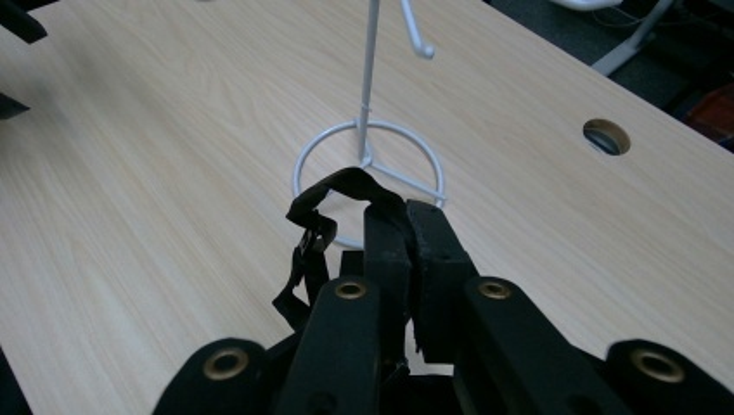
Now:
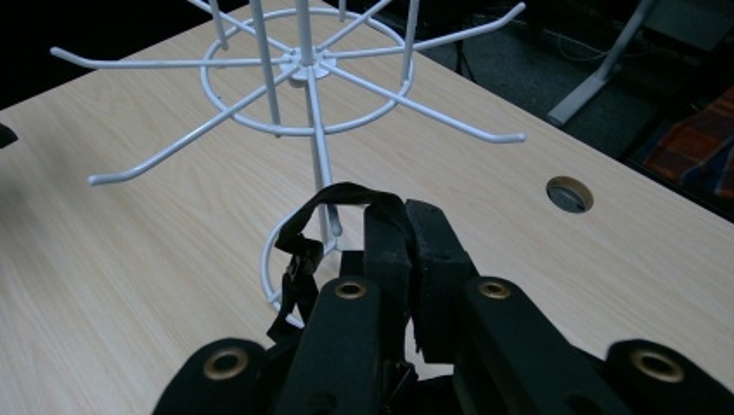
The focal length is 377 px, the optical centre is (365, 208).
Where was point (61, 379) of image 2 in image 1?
[98, 268]
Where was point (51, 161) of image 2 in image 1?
[79, 65]
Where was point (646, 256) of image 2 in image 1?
[680, 201]
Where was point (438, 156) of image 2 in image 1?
[475, 89]
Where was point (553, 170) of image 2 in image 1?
[591, 112]
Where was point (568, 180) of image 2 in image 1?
[606, 124]
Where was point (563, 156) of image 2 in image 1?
[603, 99]
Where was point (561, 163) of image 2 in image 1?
[601, 107]
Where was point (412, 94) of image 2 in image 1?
[452, 29]
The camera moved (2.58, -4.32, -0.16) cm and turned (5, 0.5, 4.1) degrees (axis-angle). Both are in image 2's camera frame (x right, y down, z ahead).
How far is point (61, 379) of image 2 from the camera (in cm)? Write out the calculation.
In image 1: (98, 268)
Lens distortion: small
With the camera's turn undone = (98, 268) rotated by (-5, -0.5, -4.1) degrees = (94, 323)
Shift in y = 323 - 379 = -56 px
Pixels from centre = 323 - 208 = 115 px
Depth = (focal length * move down - pixels from centre * move ahead) / shift = (377 * (-4.32) - 115 * (-0.16)) / (-56) = (-1628.64 - (-18.4)) / (-56) = -1610.24 / (-56) = 28.8 cm
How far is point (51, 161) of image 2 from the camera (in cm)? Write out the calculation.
In image 1: (79, 65)
Lens distortion: small
With the camera's turn undone = (79, 65) rotated by (-5, -0.5, -4.1) degrees = (73, 121)
Shift in y = 121 - 161 = -40 px
Pixels from centre = 121 - 208 = -87 px
Depth = (focal length * move down - pixels from centre * move ahead) / shift = (377 * (-4.32) - (-87) * (-0.16)) / (-40) = (-1628.64 - 13.92) / (-40) = -1642.56 / (-40) = 41.1 cm
